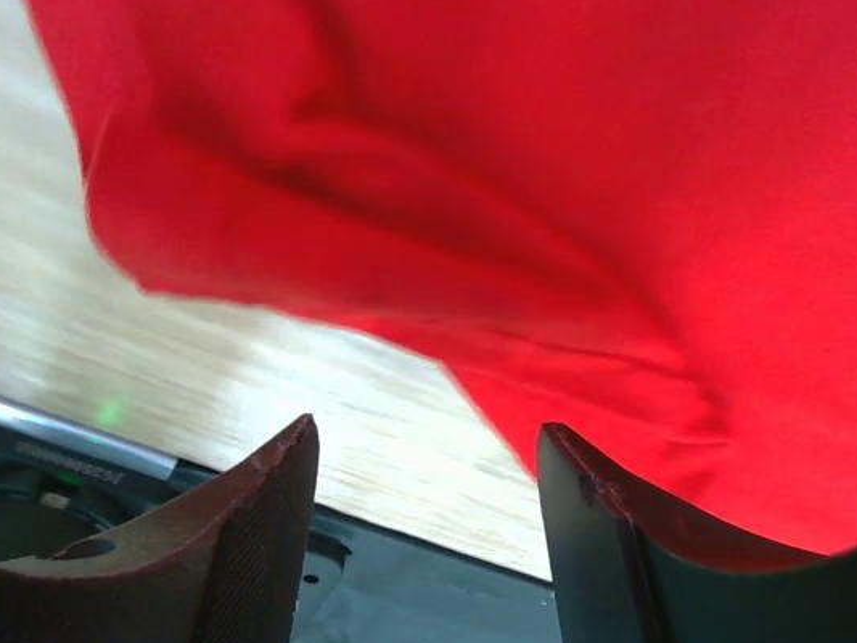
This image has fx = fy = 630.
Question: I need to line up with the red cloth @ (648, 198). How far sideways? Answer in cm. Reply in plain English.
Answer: The left/right gap between the gripper fingers and the red cloth @ (648, 198) measures 5.3 cm right.

